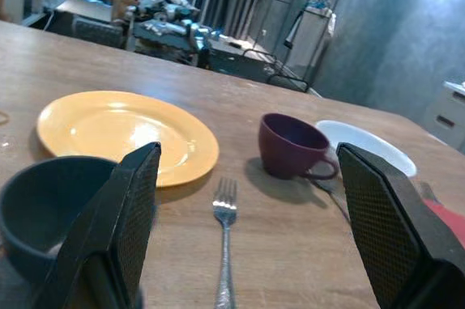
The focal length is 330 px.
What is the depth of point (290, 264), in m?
0.29
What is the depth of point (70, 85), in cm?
49.4
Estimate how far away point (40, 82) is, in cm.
47.4
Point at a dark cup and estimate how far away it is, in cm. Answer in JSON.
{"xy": [292, 145], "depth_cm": 37.9}
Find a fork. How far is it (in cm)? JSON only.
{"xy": [224, 201], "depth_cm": 34.0}
